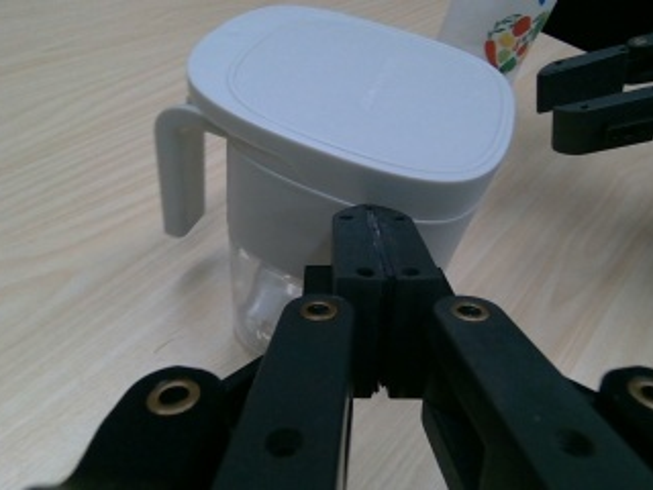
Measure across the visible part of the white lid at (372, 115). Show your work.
Actual size ~ 9.3 cm
Edge pixels: (187, 60), (502, 154)
Size in the image = sqrt((502 - 187)**2 + (154 - 60)**2) = 329 px
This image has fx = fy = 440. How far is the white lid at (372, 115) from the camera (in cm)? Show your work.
Distance = focal length * actual size / size in the image = 440 * 9.3 / 329 = 12.4 cm
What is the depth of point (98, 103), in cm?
28.4
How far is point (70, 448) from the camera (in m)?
0.155
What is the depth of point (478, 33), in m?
0.276
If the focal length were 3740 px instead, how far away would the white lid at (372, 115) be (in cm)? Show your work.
Distance = focal length * actual size / size in the image = 3740 * 9.3 / 329 = 105.7 cm
